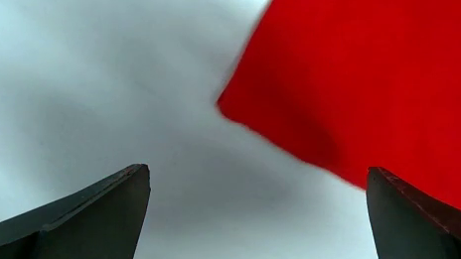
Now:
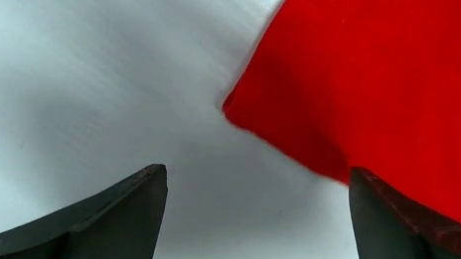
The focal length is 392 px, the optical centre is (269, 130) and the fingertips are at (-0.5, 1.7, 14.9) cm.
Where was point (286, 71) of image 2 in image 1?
[272, 69]
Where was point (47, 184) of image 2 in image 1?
[50, 178]
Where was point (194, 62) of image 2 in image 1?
[189, 63]
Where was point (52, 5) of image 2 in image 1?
[63, 18]
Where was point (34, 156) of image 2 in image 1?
[40, 152]
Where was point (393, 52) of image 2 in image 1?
[367, 50]
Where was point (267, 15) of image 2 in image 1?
[254, 20]
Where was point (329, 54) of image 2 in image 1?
[310, 53]
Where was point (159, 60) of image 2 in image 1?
[158, 62]
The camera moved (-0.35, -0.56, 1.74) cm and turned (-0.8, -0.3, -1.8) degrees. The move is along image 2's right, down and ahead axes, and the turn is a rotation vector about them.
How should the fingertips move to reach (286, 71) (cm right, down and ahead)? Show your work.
Match in image 1: (272, 69)
Lens distortion: small
With the camera's turn undone = (272, 69) rotated by (0.8, 0.3, 1.8) degrees = (276, 64)
Shift in x = 276 - 286 = -10 px
Pixels from centre = 276 - 269 = 7 px
Depth = (focal length × move right - pixels from centre × move ahead) / shift = (392 × (-0.35) - 7 × 1.74) / (-10) = (-137.2 - 12.18) / (-10) = -149.38 / (-10) = 14.9 cm
Right of the camera = (x - centre x) × depth / focal length = (286 - 269) × 14.9 / 392 = 0.6 cm
Down from the camera = (y - centre y) × depth / focal length = (71 - 130) × 14.9 / 392 = -2.2 cm
From the fingertips = (right, down, depth) - fingertips = (0.6, -2.2, 14.9) - (-0.5, 1.7, 14.9) = (1.1, -3.9, 0.0) cm
Between the fingers? no
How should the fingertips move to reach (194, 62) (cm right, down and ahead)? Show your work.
Match in image 1: (189, 63)
Lens distortion: small
With the camera's turn undone = (189, 63) rotated by (0.8, 0.3, 1.8) degrees = (193, 55)
Shift in y = 55 - 62 = -7 px, too small to triangulate
Estimated depth ≈ 14.5 cm
Right of the camera = (x - centre x) × depth / focal length = (194 - 269) × 14.5 / 392 = -2.8 cm
Down from the camera = (y - centre y) × depth / focal length = (62 - 130) × 14.5 / 392 = -2.5 cm
From the fingertips = (right, down, depth) - fingertips = (-2.8, -2.5, 14.5) - (-0.5, 1.7, 14.9) = (-2.3, -4.2, -0.4) cm
Between the fingers? no
